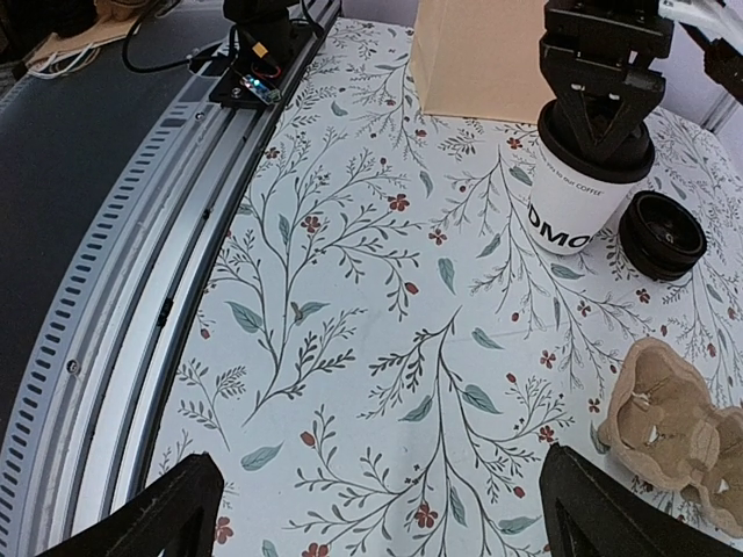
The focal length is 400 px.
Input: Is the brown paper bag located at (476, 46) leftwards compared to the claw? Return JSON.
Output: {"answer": false}
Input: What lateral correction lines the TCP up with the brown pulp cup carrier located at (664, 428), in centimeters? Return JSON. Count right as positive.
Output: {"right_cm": 24}
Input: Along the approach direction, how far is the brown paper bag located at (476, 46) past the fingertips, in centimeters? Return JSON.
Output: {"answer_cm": 33}
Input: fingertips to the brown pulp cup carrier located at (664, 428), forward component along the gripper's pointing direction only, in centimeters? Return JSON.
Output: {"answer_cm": 10}
